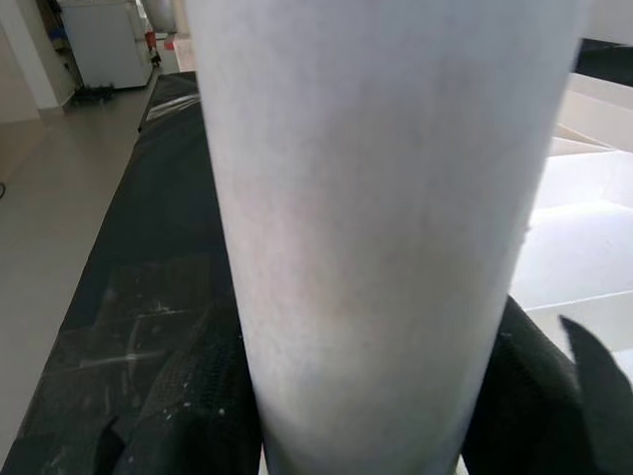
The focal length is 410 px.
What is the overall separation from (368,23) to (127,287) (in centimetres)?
26.7

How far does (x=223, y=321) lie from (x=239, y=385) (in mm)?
12

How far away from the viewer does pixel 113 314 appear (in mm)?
250

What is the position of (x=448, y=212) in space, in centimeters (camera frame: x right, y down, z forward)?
(1.7, -0.3, 5.3)

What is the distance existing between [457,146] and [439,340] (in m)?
0.03

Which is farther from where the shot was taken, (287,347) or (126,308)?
(126,308)

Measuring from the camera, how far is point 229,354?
63 mm

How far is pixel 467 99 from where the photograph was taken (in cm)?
4.8

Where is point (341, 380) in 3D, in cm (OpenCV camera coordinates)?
(0.3, 1.9, 5.4)

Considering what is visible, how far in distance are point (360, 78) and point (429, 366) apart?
3.8 centimetres

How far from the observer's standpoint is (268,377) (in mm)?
59

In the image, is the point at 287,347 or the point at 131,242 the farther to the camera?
the point at 131,242

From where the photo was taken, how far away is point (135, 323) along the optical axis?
24.2 centimetres

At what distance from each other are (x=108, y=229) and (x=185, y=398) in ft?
1.02

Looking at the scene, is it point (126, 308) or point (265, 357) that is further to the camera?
point (126, 308)

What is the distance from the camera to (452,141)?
5.0cm

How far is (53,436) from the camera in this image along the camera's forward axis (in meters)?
0.19

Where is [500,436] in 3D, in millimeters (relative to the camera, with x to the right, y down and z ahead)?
(28, 30, 62)

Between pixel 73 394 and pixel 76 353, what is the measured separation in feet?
0.09

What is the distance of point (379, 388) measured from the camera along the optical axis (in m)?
0.05

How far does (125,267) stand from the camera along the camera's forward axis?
28.8 cm
